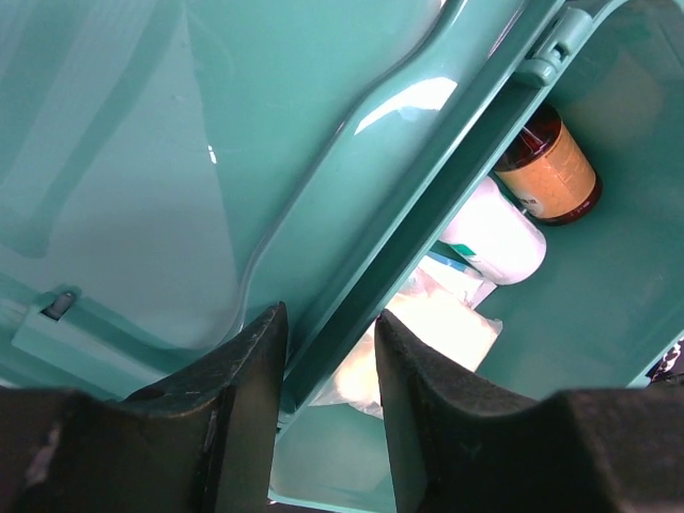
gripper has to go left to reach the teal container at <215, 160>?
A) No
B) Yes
B)
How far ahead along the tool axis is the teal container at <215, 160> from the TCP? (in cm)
2.3cm
